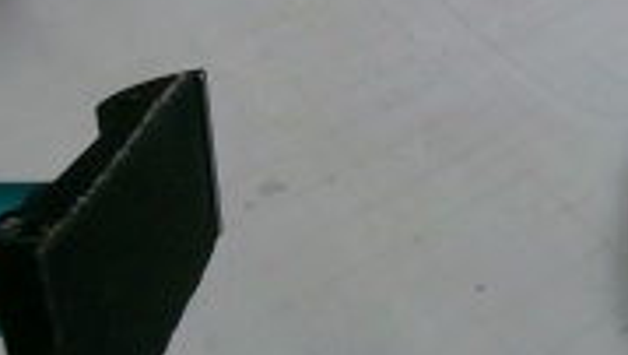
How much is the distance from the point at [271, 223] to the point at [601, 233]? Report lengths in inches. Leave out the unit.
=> 4.3
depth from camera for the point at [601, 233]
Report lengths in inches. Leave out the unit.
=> 9.5
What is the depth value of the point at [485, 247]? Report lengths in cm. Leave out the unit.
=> 24.6
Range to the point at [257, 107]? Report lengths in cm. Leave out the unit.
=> 31.1
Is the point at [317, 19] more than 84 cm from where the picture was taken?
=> No.
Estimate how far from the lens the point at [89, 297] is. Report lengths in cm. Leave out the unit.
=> 7.5
